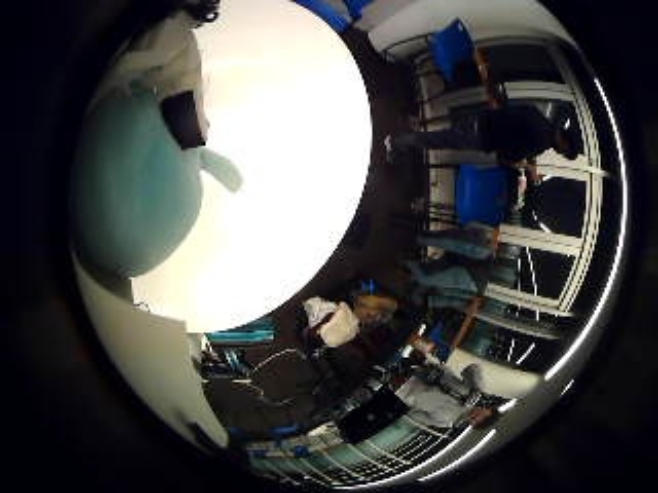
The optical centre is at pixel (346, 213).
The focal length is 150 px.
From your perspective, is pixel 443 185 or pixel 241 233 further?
pixel 443 185

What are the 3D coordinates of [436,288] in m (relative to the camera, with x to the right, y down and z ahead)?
(0.787, 0.697, 1.132)

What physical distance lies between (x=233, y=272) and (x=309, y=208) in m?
0.243

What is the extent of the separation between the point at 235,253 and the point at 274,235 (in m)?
0.102

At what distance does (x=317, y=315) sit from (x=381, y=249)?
0.913 m

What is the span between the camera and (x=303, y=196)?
1.192 ft

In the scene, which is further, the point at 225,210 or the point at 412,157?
the point at 412,157

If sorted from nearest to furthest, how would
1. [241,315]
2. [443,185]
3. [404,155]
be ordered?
[241,315]
[404,155]
[443,185]

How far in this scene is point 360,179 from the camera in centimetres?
45.6

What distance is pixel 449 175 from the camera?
1.967 metres

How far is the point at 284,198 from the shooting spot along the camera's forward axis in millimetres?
339

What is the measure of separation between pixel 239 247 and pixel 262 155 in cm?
21.3

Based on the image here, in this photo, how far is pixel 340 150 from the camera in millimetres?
404

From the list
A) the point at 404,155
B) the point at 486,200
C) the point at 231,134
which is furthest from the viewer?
the point at 404,155

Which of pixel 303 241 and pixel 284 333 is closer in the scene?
pixel 303 241

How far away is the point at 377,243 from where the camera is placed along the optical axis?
1.535 metres

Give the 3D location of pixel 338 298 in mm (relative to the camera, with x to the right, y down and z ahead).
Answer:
(-85, 760, 1185)

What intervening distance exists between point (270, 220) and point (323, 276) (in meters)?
1.018

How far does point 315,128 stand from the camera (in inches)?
13.88

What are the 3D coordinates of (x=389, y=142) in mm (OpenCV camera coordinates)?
(438, -713, 1496)

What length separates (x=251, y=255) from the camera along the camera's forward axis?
1.006 ft

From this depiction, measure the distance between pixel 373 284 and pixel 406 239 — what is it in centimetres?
90.0

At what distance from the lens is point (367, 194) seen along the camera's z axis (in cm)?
138.7
